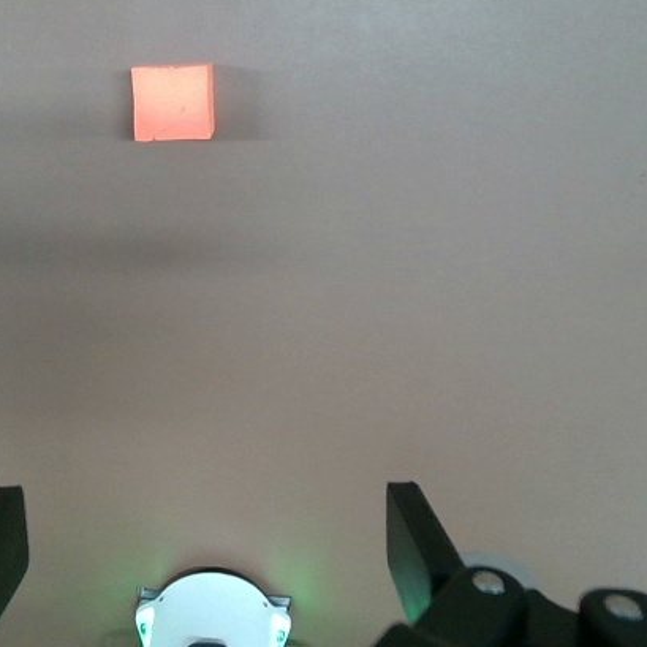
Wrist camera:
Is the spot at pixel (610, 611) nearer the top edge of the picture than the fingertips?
No.
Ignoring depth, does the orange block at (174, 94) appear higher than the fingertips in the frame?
Yes.
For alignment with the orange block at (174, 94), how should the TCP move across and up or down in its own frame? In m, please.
Left by 0.046 m, then up by 0.164 m.
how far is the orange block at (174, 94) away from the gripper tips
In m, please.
0.400 m.
